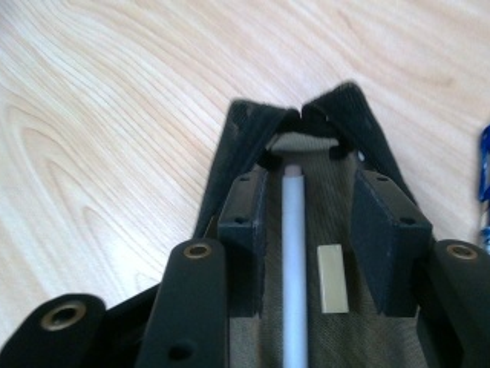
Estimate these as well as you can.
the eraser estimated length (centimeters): 3.1
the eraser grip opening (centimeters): 1.2
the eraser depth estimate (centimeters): 16.1
